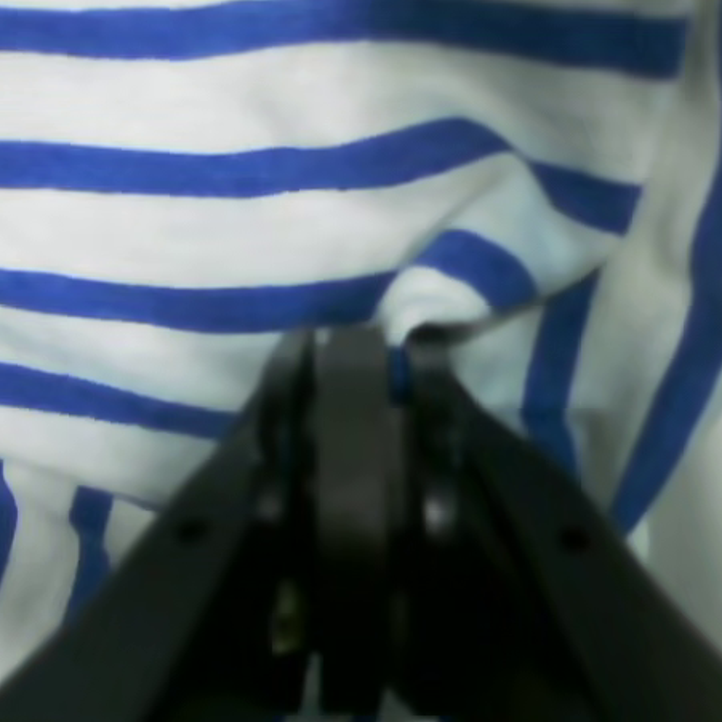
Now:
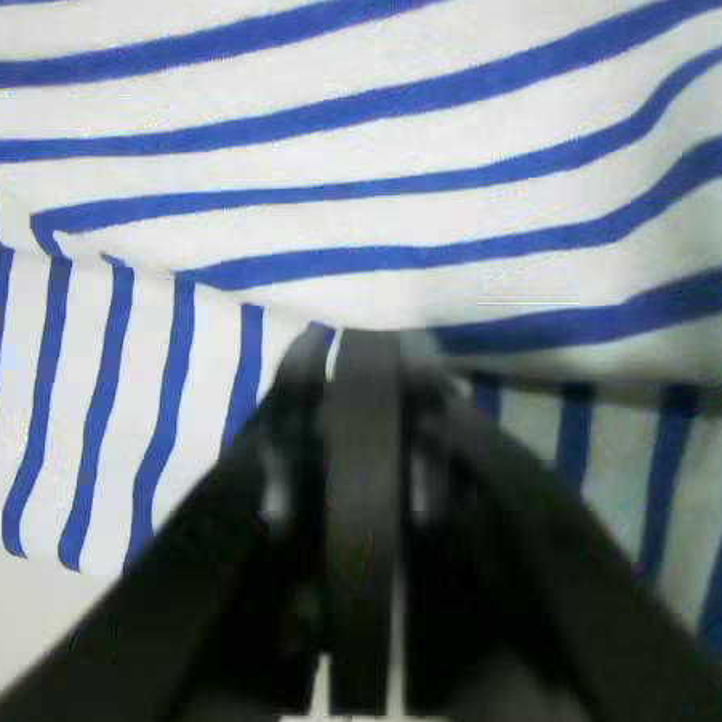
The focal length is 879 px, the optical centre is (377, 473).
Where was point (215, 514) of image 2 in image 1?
on the gripper
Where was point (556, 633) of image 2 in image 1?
on the gripper
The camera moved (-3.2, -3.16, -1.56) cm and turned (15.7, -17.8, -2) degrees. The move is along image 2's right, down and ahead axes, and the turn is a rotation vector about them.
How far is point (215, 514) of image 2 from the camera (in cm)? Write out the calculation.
Match in image 1: it moves with the camera, so can't triangulate
Depth by eye ≈ 8.8 cm
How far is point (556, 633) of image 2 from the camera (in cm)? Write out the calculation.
Match in image 1: it moves with the camera, so can't triangulate
Depth by eye ≈ 7.3 cm
